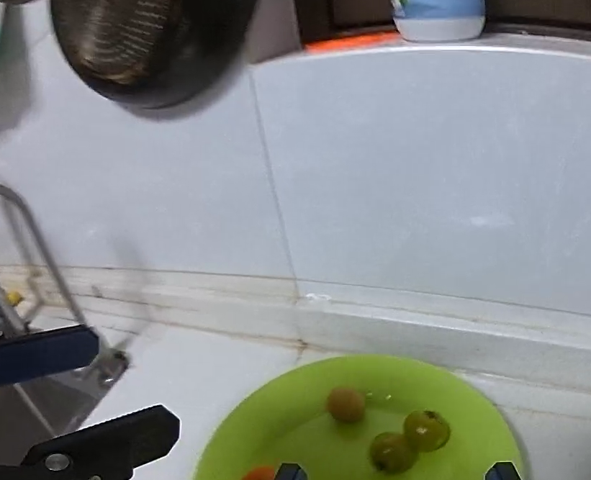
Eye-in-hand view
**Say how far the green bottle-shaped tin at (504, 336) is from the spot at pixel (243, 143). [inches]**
The camera can't see the green bottle-shaped tin from here.

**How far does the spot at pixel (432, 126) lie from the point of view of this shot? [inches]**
Roughly 10.4 inches.

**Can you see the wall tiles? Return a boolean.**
True

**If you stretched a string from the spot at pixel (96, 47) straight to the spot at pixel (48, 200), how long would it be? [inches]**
Around 11.2 inches, point to point.

